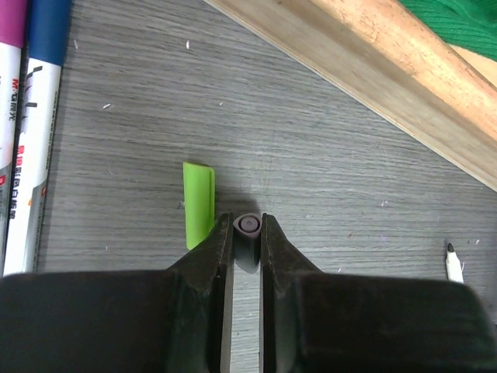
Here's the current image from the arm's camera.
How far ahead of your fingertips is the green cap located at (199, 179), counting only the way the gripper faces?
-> 0.6 centimetres.
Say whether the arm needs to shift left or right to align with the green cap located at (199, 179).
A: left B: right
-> A
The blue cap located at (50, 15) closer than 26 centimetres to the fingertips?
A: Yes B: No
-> A
